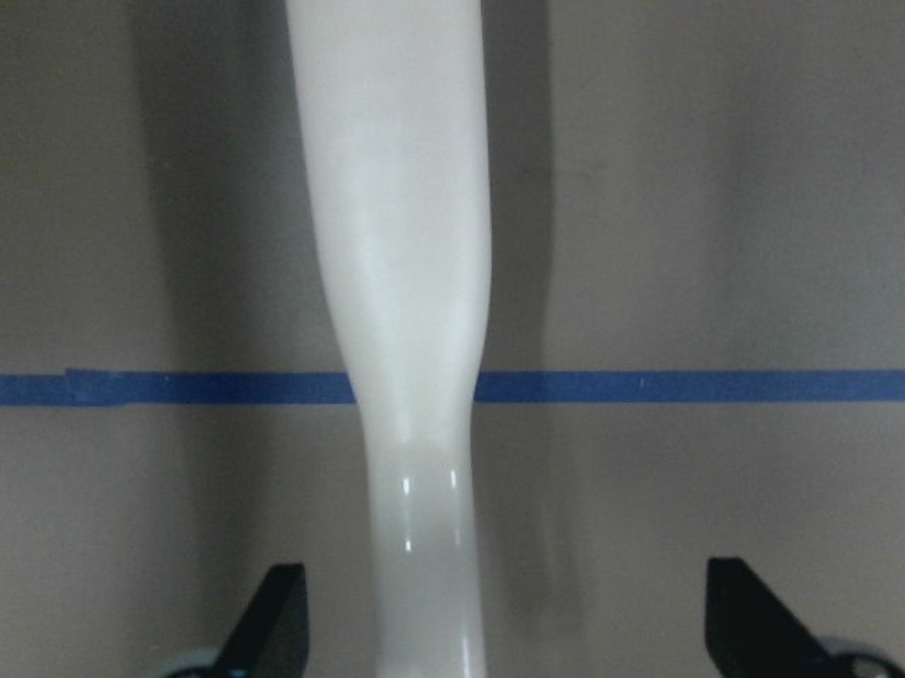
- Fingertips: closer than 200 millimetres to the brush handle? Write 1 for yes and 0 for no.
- 1
